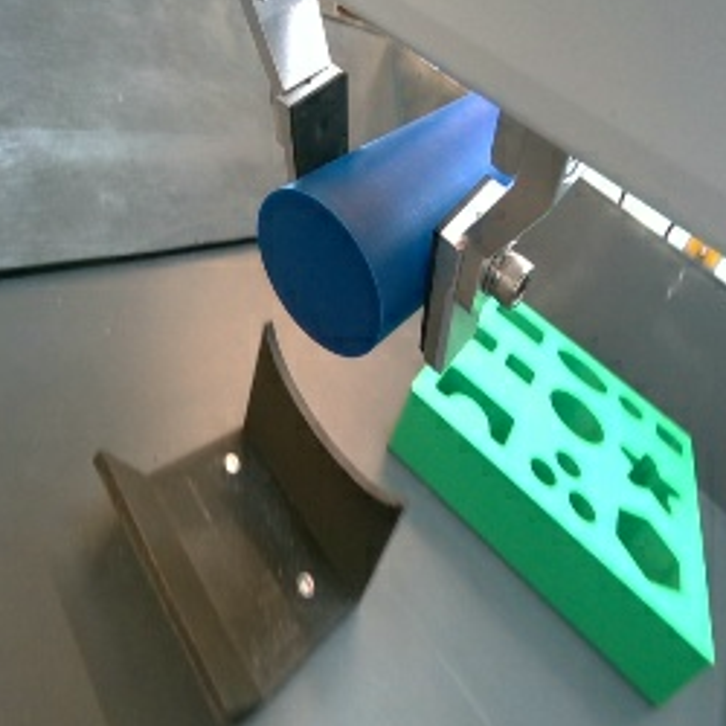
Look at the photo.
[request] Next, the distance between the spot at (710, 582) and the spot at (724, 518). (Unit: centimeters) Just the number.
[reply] 10.8
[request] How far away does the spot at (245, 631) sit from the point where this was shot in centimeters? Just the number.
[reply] 23.3
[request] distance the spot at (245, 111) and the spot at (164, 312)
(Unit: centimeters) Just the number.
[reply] 20.7
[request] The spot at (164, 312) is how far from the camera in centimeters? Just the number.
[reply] 36.4
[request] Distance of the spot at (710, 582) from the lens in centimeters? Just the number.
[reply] 41.0
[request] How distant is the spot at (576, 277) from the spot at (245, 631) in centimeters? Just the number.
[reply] 49.8
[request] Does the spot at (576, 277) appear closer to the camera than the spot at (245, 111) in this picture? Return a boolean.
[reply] false
